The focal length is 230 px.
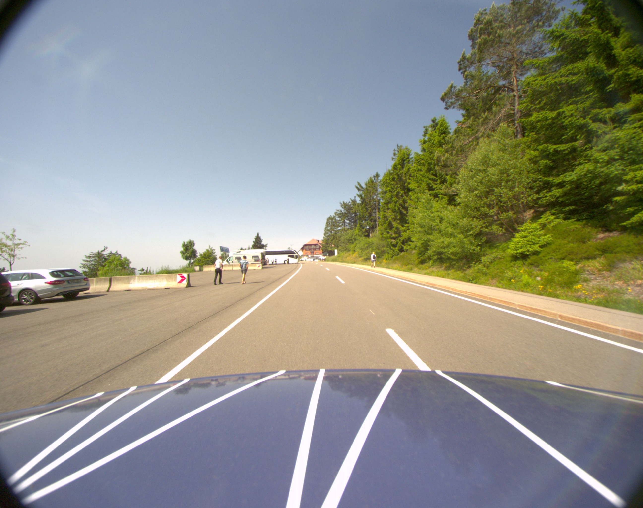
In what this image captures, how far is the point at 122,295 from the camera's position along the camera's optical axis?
449 inches

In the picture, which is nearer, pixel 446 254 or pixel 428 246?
pixel 446 254

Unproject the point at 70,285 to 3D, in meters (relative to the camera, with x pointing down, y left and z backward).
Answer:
(1.28, 11.13, -9.96)

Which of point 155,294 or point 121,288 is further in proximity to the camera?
point 121,288

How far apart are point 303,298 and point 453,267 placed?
1152 cm

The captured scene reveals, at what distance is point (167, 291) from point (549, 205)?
1982 cm

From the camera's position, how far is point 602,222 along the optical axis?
921 centimetres

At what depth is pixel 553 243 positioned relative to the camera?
31.5 ft

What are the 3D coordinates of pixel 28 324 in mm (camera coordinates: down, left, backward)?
(1973, 8533, -6549)

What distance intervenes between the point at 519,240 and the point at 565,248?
1.53 metres

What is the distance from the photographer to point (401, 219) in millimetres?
29945

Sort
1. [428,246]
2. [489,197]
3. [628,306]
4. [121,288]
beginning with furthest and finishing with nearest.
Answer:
[428,246] > [489,197] > [121,288] > [628,306]

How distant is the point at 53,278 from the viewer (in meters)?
9.52

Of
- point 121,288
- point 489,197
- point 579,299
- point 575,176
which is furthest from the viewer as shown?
point 489,197

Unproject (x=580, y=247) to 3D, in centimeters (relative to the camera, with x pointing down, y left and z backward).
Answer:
(-32, -947, -829)

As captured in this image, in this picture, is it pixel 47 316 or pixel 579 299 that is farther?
pixel 47 316

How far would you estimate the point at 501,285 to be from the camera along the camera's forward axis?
9.94m

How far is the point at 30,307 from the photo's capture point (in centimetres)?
919

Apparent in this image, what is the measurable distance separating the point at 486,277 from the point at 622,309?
5409mm

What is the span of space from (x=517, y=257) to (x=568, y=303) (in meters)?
3.45

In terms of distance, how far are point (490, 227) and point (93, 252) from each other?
111 meters

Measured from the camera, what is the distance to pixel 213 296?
33.4ft

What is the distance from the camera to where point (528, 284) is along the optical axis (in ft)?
28.1
